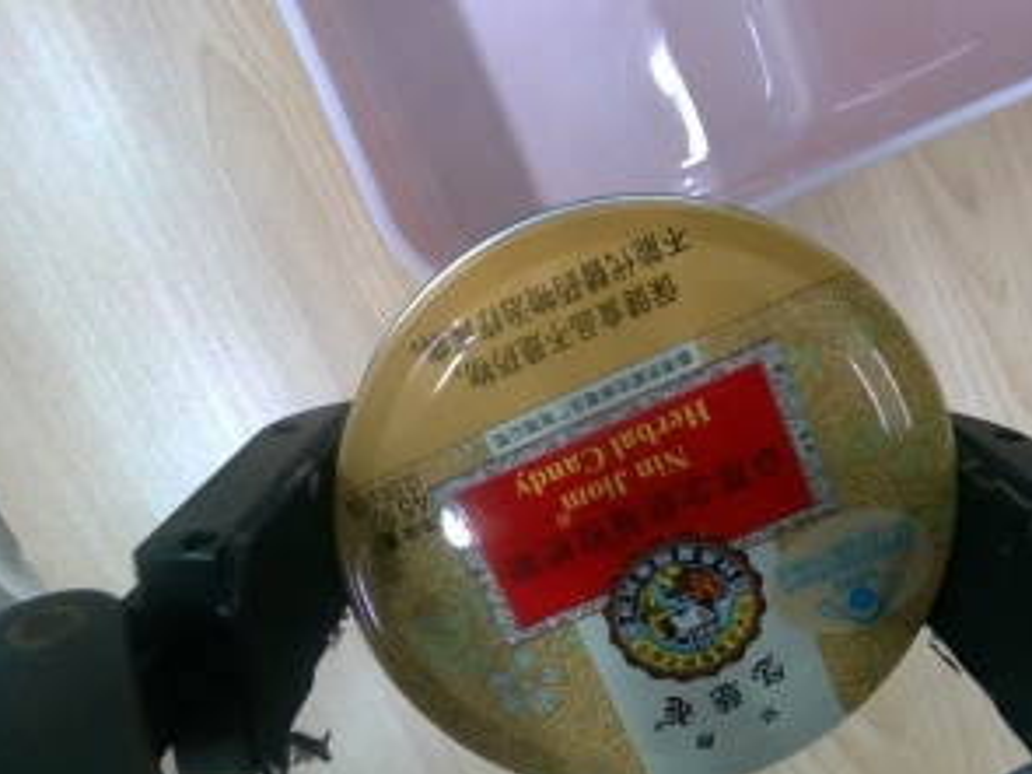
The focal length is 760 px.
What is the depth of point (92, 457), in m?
0.25
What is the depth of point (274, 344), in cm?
25.0
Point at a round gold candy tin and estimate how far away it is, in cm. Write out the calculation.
Position in the image: (645, 488)
Opposite edges: (337, 497), (953, 497)
Size in the image = 953 - 337 = 616 px
True size ~ 6.8 cm
Depth = focal length * true size / size in the image = 760 * 6.8 / 616 = 8.4 cm
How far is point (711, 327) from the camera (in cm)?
7.9
